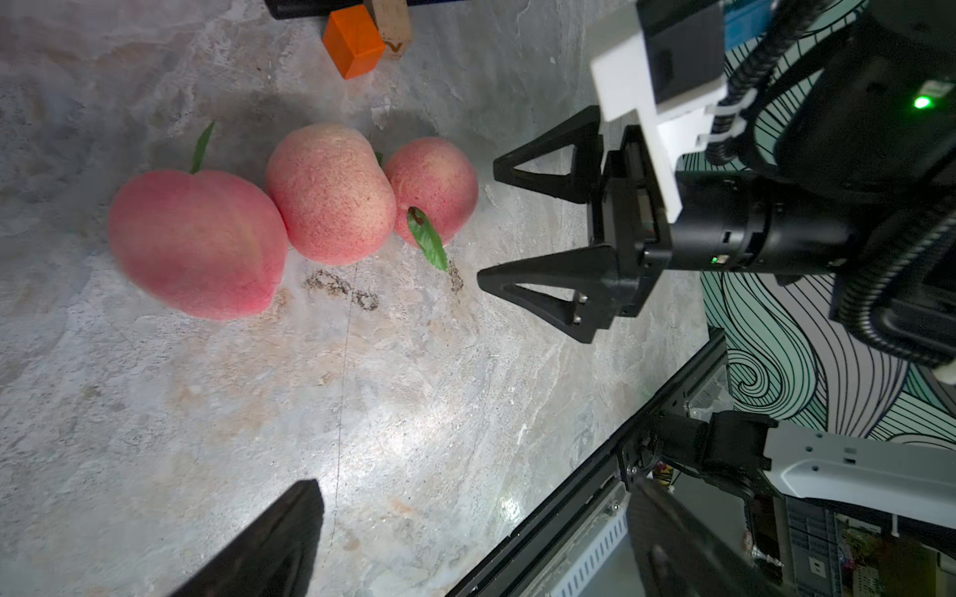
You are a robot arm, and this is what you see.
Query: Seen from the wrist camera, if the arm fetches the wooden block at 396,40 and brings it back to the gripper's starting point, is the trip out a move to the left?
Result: yes
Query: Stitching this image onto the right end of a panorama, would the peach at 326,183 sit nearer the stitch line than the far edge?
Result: yes
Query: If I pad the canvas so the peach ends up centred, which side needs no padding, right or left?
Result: right
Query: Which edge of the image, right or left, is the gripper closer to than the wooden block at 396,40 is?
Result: right
